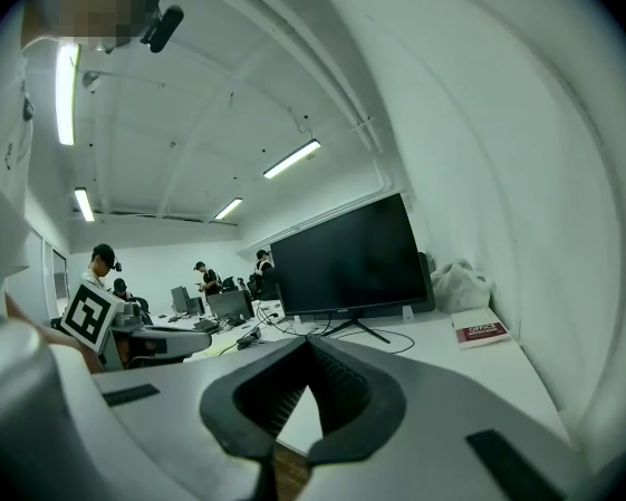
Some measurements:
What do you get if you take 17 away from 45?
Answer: 28
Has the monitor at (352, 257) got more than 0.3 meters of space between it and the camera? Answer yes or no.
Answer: Yes.
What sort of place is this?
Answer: An office or lab-like workroom
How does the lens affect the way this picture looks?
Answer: The wide fisheye view bends straight lines and darkens the corners.
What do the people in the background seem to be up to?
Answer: Standing or working around desks
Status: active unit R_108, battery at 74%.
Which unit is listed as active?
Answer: R_108
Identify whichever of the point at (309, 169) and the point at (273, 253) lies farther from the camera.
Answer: The point at (309, 169), it's more distant.
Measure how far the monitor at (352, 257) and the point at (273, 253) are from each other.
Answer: approx 0.38 meters
